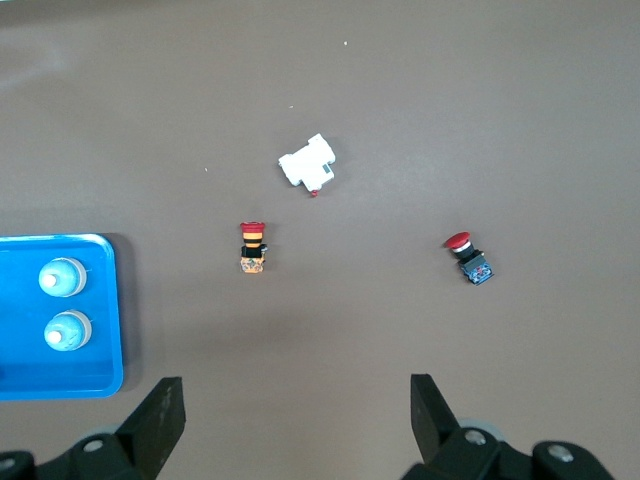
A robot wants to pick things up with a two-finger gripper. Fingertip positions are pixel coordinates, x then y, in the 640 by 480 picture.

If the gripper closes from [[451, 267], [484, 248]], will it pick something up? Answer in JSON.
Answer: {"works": true}

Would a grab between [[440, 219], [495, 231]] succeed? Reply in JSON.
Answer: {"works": false, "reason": "misses"}

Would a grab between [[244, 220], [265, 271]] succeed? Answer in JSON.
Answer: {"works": true}

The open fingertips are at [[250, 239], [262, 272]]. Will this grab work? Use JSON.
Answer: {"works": false, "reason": "finger_hits_object"}

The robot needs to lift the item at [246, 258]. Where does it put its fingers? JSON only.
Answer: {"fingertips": [[238, 247], [273, 247]]}

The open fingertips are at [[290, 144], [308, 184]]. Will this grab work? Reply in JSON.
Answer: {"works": false, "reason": "finger_hits_object"}

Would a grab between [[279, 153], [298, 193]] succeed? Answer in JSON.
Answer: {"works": true}

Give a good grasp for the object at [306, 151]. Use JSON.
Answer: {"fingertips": [[288, 184], [336, 152]]}

